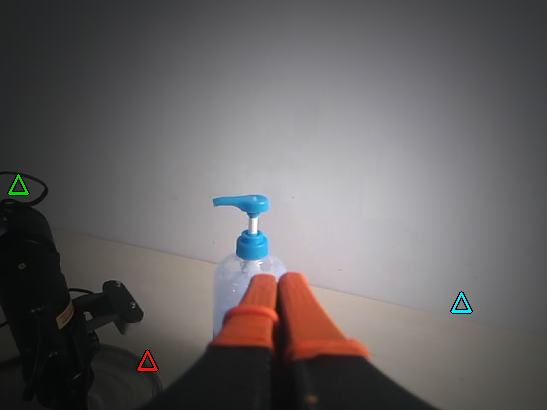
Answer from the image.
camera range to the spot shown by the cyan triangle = 684 millimeters
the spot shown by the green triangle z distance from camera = 956 millimeters
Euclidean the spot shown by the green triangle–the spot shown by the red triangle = 599 millimeters
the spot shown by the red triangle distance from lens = 583 millimeters
